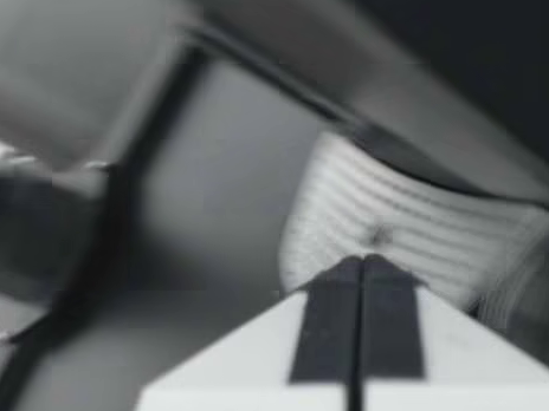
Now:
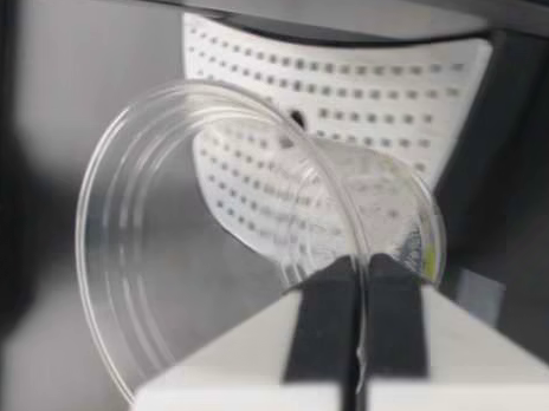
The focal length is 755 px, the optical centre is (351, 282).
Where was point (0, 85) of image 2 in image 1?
[141, 150]
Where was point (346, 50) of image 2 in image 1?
[439, 190]
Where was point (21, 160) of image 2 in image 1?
[133, 210]
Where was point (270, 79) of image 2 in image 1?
[373, 196]
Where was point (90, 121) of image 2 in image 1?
[207, 195]
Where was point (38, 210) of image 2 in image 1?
[130, 253]
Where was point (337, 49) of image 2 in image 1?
[433, 187]
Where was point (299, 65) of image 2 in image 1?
[400, 191]
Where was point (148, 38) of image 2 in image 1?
[282, 148]
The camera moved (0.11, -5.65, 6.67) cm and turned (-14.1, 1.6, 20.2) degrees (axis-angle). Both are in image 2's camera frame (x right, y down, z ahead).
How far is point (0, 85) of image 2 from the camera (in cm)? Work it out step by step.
Match in image 1: (141, 150)
Lens distortion: small
With the camera's turn undone = (141, 150) rotated by (14.1, -1.6, -20.2) degrees = (35, 42)
Disparity in y = 42 - 85 = -43 px
Pixels from centre = 42 - 282 = -240 px
Depth = (focal length · move down - pixels from centre · move ahead) / disparity = (755 · (-5.65) - (-240) · 6.67) / (-43) = (-4265.75 - (-1600.8)) / (-43) = -2664.95 / (-43) = 62.0 cm
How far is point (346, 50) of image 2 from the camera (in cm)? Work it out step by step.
Match in image 1: (439, 190)
Lens distortion: small
With the camera's turn undone = (439, 190) rotated by (14.1, -1.6, -20.2) degrees = (350, -28)
Disparity in y = -28 - 50 = -78 px
Pixels from centre = -28 - 282 = -310 px
Depth = (focal length · move down - pixels from centre · move ahead) / disparity = (755 · (-5.65) - (-310) · 6.67) / (-78) = (-4265.75 - (-2067.7)) / (-78) = -2198.05 / (-78) = 28.2 cm
